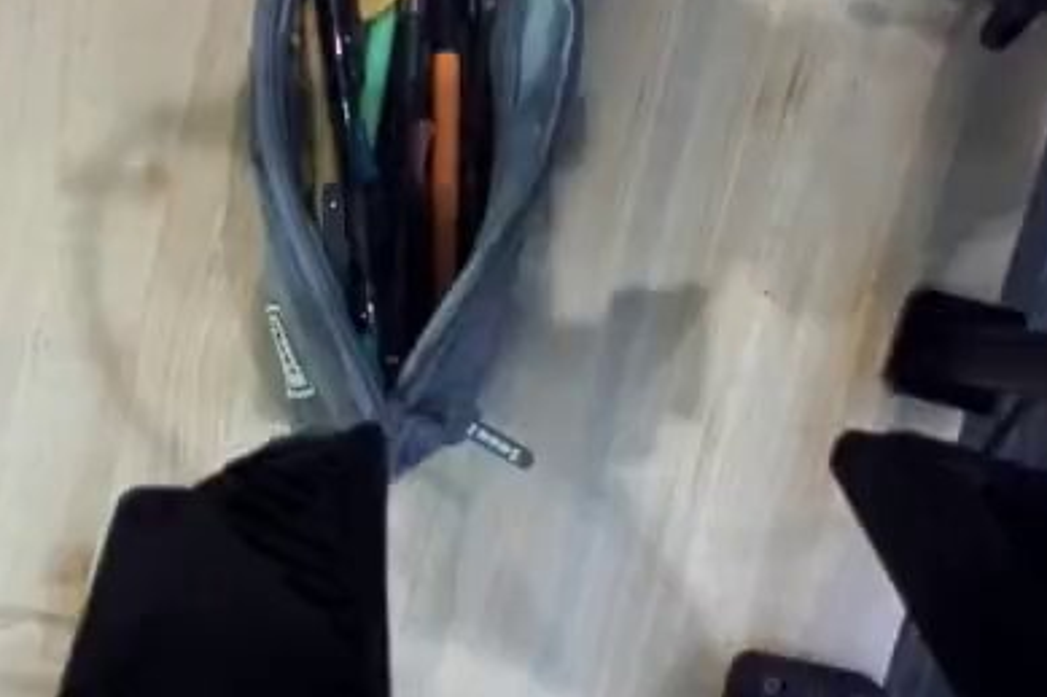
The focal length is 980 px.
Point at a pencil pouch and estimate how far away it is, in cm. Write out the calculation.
Location: (418, 402)
Edge pixels: (259, 178), (547, 178)
Span in pixels = 547 - 259 = 288 px
Physical span ~ 9.5 cm
Depth = focal length * physical span / span in pixels = 980 * 9.5 / 288 = 32.3 cm
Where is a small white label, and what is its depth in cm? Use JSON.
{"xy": [300, 388], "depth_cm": 37.9}
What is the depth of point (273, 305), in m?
0.38
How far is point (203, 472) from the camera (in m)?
0.42
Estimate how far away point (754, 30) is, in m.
0.41
